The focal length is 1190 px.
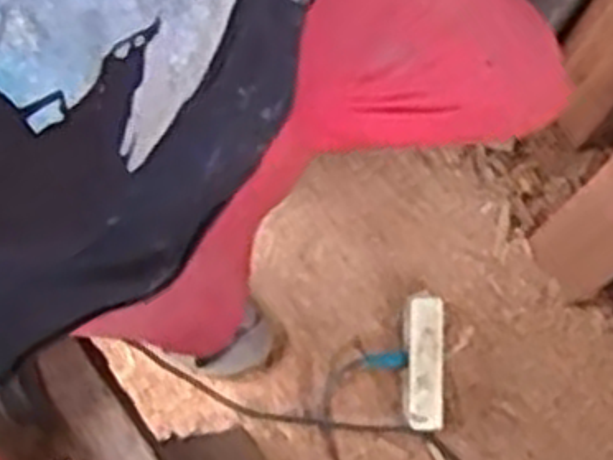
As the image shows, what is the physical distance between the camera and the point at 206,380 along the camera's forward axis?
1.411 meters

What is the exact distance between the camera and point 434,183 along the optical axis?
1.463 meters

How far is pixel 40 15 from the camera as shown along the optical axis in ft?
1.192

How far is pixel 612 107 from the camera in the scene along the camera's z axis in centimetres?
148.2

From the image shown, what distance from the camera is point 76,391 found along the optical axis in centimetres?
86.8

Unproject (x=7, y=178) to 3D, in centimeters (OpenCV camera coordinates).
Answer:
(-9.7, -1.7, 39.4)

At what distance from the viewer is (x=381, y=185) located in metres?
1.457

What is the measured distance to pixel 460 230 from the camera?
4.774ft

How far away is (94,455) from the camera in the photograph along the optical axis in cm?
85.5

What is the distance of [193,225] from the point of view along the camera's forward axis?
2.309 ft
